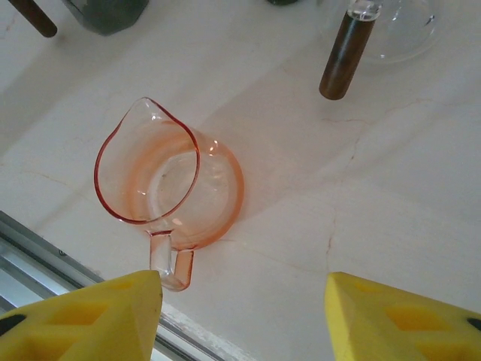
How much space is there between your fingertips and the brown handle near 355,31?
18.1 centimetres

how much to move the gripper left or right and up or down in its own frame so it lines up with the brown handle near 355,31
right: 7.3 centimetres and up: 7.3 centimetres

